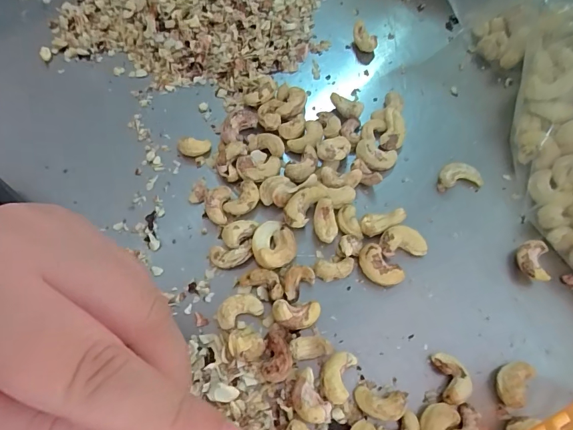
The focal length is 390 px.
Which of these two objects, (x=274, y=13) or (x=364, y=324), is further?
(x=274, y=13)

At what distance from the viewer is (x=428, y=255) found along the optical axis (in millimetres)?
233

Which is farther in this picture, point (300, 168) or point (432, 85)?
point (432, 85)

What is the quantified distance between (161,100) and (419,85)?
18.6cm

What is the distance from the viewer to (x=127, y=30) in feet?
0.959

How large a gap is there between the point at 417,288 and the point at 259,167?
117 millimetres

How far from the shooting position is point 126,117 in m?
0.269

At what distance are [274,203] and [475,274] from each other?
12.5cm

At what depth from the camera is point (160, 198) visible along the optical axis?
0.801ft

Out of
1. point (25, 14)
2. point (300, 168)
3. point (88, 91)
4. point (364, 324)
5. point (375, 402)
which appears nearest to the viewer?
point (375, 402)

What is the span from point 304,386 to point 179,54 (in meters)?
0.235

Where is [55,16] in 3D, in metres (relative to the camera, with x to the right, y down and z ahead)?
(-0.179, -0.154, 0.305)

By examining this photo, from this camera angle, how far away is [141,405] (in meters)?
0.088

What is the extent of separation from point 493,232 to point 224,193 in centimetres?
16.6

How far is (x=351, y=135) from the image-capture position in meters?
0.260

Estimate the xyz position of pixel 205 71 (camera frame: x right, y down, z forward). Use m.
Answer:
(-0.059, -0.104, 0.286)

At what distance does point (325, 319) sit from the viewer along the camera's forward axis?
215mm

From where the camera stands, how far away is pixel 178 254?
0.756ft

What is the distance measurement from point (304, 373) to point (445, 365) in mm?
72

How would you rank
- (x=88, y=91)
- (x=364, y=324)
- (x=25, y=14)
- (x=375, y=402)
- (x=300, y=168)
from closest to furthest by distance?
(x=375, y=402), (x=364, y=324), (x=300, y=168), (x=88, y=91), (x=25, y=14)

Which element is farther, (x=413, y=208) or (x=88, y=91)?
(x=88, y=91)

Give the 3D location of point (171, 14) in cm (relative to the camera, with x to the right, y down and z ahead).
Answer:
(-8.3, -14.5, 28.4)

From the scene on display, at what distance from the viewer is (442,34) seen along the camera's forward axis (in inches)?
12.33
